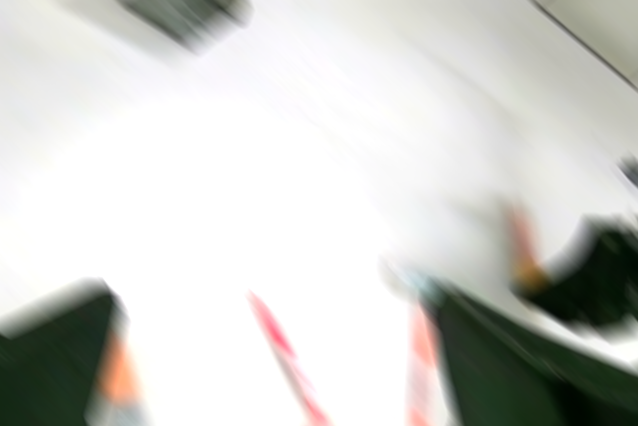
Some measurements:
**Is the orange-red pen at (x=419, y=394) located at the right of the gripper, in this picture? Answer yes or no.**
yes

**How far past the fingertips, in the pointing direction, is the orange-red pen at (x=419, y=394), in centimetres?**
10.3

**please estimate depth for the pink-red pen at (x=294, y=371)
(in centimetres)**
39.3

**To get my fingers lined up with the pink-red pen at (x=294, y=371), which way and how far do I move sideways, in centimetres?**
right by 0.6

